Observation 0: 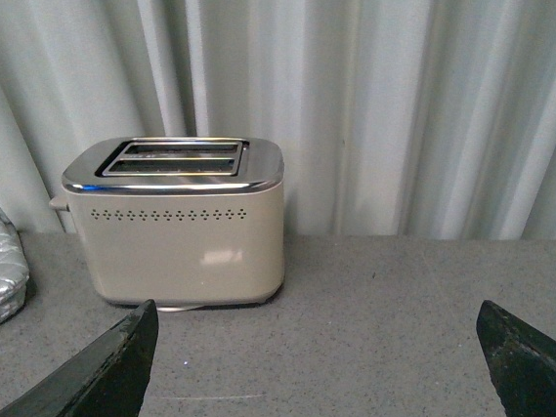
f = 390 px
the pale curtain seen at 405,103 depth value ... 553 mm.
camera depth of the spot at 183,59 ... 568 mm.
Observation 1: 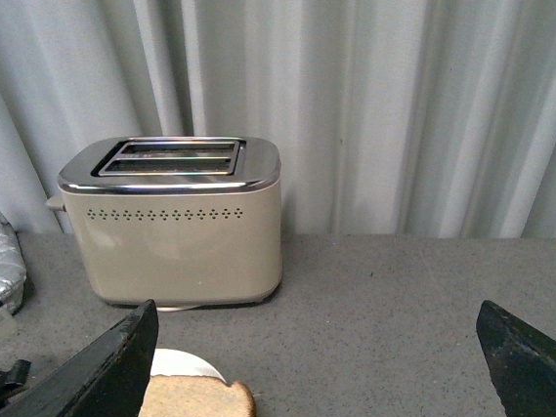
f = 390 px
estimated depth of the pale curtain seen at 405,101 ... 550 mm.
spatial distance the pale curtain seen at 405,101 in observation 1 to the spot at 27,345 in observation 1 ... 575 mm.
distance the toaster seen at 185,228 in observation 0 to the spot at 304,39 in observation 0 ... 296 mm.
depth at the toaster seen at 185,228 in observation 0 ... 426 mm.
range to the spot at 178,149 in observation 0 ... 503 mm.
